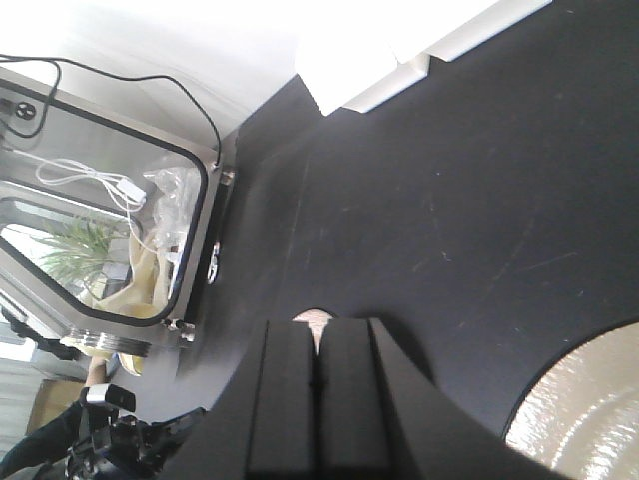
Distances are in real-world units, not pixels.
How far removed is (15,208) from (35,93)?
24.2 centimetres

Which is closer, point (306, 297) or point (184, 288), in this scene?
point (306, 297)

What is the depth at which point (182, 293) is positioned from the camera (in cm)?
98.0

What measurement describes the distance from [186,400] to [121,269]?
326mm

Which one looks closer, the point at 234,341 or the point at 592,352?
the point at 592,352

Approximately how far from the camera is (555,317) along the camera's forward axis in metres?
0.346

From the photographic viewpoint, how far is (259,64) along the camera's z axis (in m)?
1.000

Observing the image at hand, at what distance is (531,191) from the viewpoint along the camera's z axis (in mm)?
399

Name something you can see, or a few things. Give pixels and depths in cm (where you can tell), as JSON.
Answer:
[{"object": "steel-framed glass box", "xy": [109, 219]}, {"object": "plate", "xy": [589, 419], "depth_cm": 26.5}, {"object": "countertop", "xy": [448, 200], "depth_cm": 48.1}]

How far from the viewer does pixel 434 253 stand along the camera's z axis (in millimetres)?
474

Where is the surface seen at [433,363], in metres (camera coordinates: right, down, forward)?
(0.098, 0.120, 0.429)

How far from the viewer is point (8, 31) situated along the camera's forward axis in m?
0.979

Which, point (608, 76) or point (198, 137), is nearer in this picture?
point (608, 76)

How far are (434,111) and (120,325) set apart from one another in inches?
27.34

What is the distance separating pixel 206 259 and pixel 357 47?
24.43 inches

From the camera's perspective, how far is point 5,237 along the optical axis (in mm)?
986

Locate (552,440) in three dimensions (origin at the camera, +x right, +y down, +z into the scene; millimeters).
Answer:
(128, 119, 276)

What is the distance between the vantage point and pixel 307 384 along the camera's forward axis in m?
0.092
